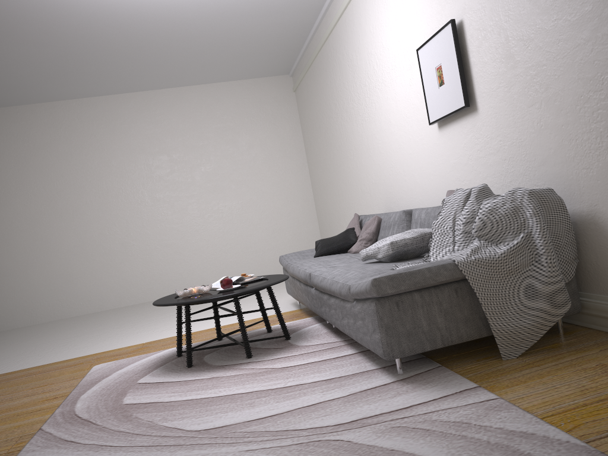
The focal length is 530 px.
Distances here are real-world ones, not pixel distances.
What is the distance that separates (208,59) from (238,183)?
201 centimetres

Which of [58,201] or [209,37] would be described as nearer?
[209,37]

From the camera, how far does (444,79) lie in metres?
3.63

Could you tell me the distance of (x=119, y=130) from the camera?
317 inches

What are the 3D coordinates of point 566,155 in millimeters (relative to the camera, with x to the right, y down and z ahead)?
(1230, -374, 2683)

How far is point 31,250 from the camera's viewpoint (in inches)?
305

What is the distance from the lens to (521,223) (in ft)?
8.47

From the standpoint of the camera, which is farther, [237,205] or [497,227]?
[237,205]

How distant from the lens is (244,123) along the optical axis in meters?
8.47

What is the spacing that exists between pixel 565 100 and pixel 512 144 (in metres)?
0.52

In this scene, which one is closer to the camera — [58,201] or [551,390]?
[551,390]

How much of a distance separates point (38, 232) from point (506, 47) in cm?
719

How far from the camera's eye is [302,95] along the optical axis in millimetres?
8165

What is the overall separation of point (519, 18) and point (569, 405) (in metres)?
2.03

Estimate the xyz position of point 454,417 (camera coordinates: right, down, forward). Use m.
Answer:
(0.47, 0.68, 1.91)

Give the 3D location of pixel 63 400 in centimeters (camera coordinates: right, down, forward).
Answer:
(-157, 103, 315)

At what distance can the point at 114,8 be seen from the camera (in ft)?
17.1

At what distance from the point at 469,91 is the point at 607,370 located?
201 cm

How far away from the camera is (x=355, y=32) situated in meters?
5.35

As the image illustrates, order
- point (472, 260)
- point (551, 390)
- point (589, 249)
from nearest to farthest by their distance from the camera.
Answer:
point (551, 390) → point (472, 260) → point (589, 249)

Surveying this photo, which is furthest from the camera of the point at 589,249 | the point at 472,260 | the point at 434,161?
the point at 434,161

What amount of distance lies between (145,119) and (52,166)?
1.52 metres

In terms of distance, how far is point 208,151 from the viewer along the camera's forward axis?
328 inches
